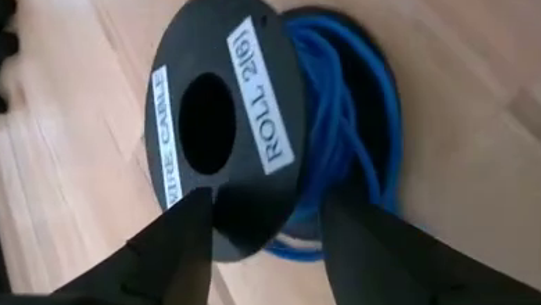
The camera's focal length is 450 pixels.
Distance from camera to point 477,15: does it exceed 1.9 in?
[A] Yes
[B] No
[A]
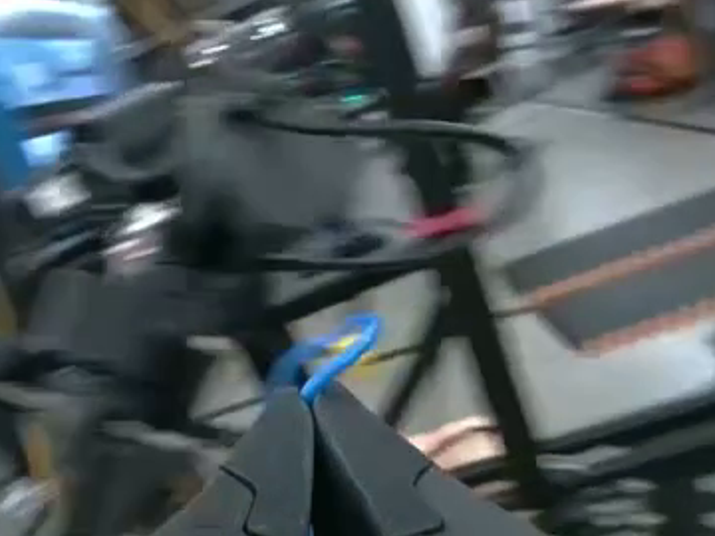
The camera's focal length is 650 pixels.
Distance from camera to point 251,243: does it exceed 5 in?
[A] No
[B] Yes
[B]
